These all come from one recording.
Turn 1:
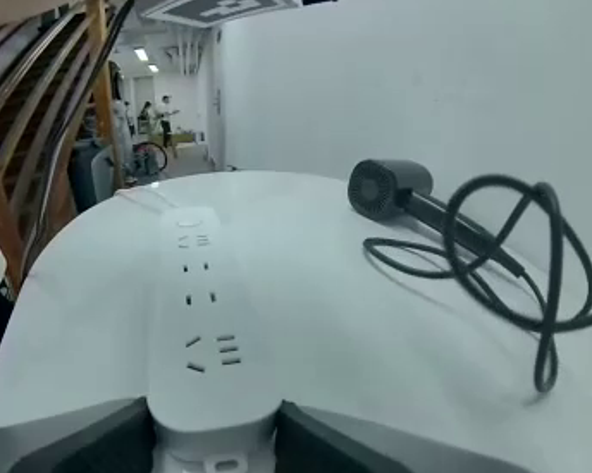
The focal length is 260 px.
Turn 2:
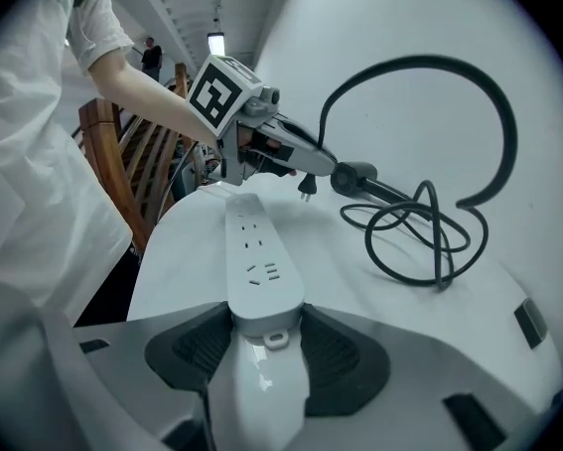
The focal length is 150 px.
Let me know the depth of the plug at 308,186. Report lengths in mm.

Approximately 223 millimeters.

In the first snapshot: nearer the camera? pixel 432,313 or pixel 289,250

Pixel 432,313.

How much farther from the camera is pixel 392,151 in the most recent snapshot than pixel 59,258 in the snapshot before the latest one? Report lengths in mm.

190 millimeters.

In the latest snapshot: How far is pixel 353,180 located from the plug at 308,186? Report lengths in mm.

Approximately 133 millimeters.

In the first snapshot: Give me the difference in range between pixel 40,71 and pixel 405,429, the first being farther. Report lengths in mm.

Approximately 887 millimeters.

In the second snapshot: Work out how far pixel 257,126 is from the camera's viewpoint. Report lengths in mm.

Approximately 138 millimeters.

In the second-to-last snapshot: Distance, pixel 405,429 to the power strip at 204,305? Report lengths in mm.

Approximately 114 millimeters.

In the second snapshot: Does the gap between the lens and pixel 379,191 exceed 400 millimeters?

No.

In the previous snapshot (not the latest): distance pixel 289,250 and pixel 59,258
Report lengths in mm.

Approximately 222 millimeters.

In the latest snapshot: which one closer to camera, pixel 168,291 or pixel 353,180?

Pixel 168,291.

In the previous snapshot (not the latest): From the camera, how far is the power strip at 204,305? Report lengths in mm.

Approximately 106 millimeters.

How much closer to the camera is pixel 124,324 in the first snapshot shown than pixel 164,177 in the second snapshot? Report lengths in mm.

1369 millimeters.

